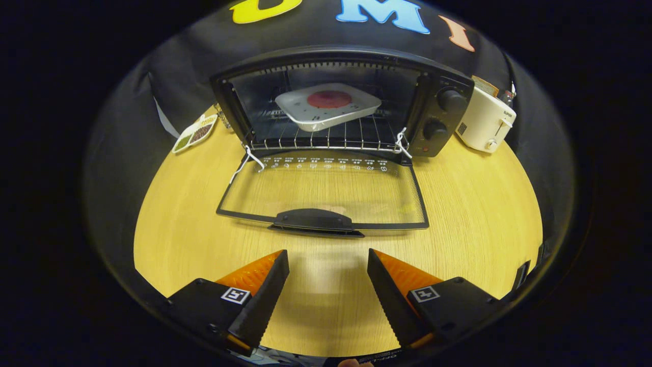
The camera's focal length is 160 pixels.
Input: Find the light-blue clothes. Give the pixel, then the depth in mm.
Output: Not visible.
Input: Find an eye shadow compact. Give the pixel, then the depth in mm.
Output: No eye shadow compact in view.
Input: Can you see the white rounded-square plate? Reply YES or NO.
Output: YES.
